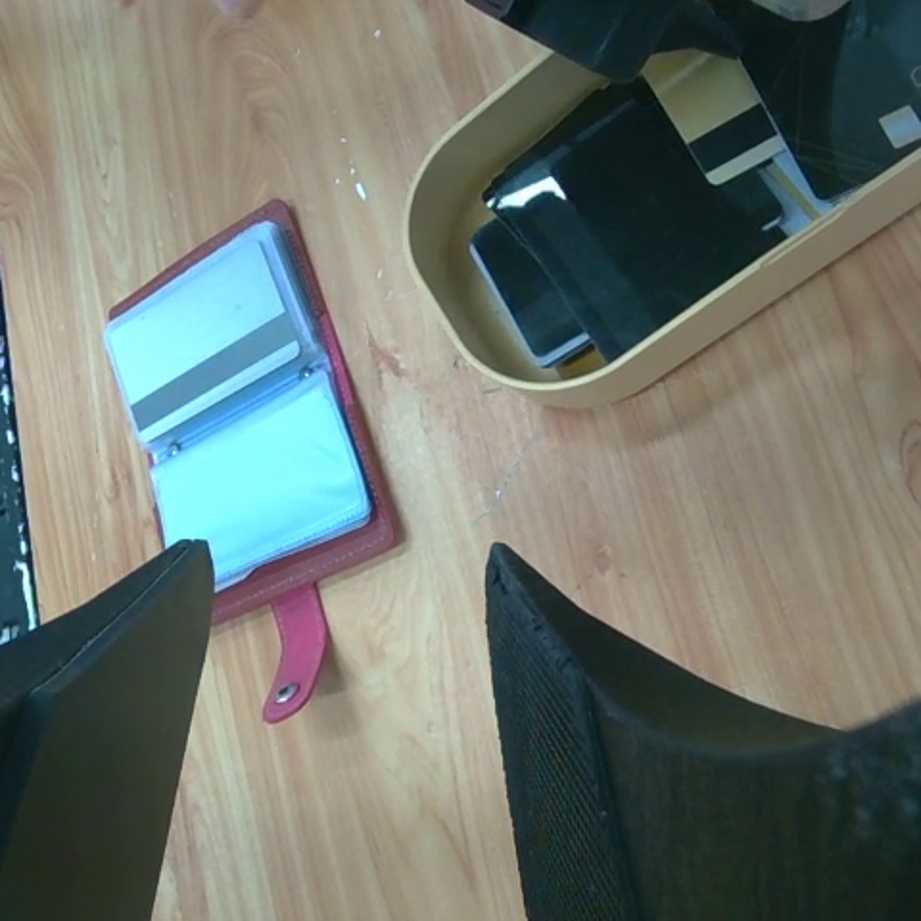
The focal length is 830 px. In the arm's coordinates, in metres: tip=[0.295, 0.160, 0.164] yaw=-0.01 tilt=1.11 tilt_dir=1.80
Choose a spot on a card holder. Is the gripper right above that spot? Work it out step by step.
Card holder: pixel (252, 425)
Spot straight below the gripper: (541, 589)
Offset right in the picture ≈ -0.115 m
Offset up in the picture ≈ 0.067 m
Picture right, in the arm's axes = (cos(yaw), sin(yaw)) = (cos(-0.01), sin(-0.01)) = (1.000, -0.010)
Picture up, in the arm's axes = (-sin(yaw), cos(yaw)) = (0.010, 1.000)
Move = offset right · picture right + offset up · picture up = -0.115 · (1.000, -0.010) + 0.067 · (0.010, 1.000) = (-0.114, 0.068) m
Target = tip + move = (0.295, 0.160) + (-0.114, 0.068) = (0.181, 0.228) m
Length of the move = √((-0.114)² + 0.068²) = 0.133 m
Lined up (within 0.02 m)? 0.133 ≥ 0.02, so no
